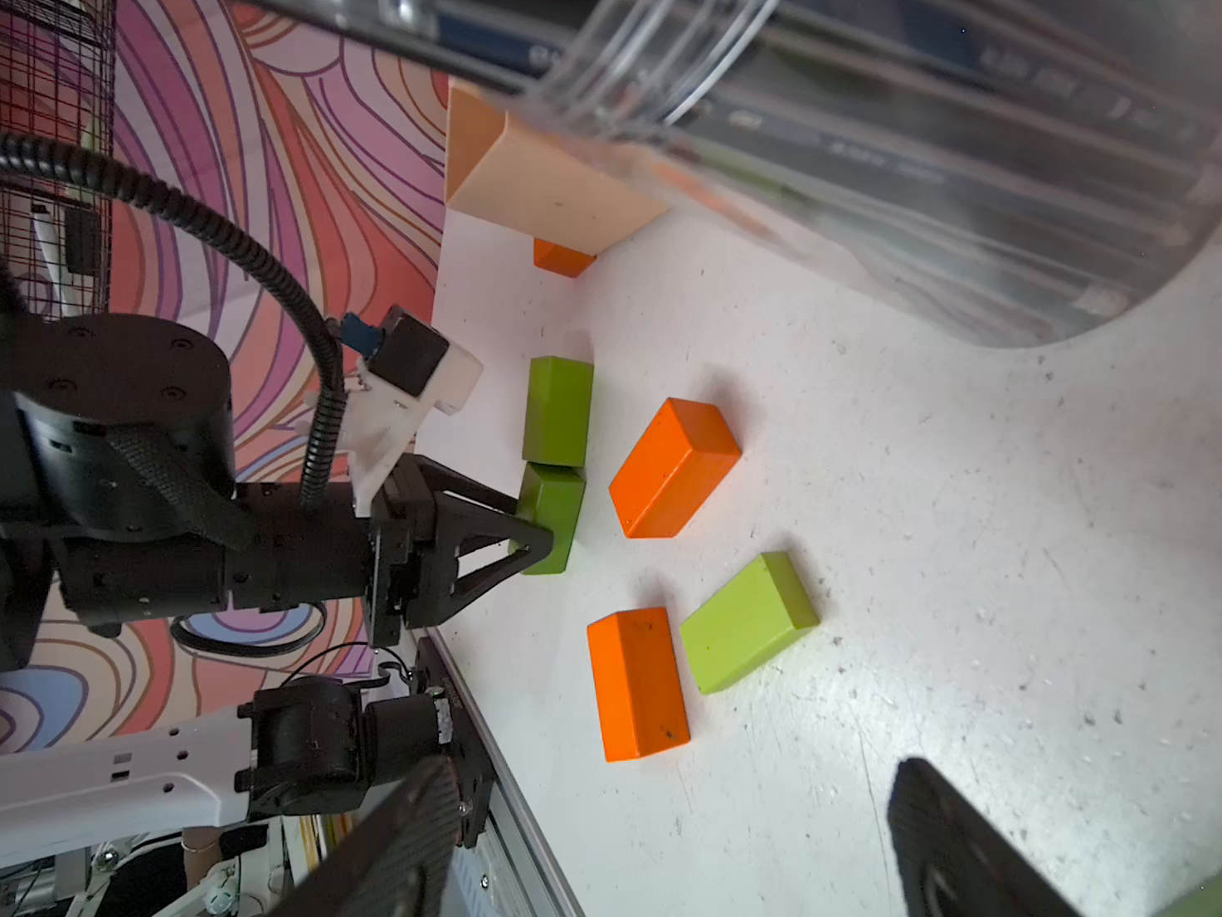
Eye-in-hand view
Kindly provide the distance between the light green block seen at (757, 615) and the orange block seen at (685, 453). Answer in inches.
2.6 in
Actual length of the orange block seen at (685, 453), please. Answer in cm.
6.8 cm
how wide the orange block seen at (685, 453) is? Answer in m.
0.038 m
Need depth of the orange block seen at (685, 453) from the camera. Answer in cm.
23.1 cm
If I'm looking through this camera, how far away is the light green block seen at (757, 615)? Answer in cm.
21.3 cm
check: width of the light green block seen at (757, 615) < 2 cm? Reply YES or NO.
NO
